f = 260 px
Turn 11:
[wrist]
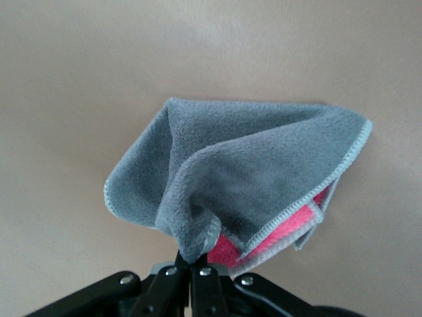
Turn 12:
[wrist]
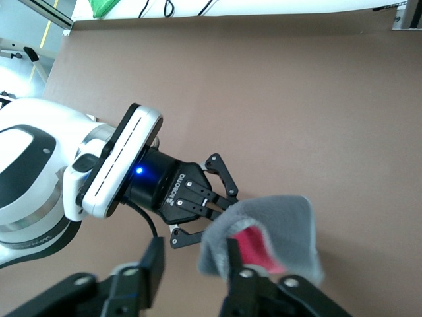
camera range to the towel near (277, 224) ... 205 mm
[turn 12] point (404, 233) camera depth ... 420 mm
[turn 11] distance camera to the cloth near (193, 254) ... 133 mm
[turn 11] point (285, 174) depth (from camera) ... 162 mm
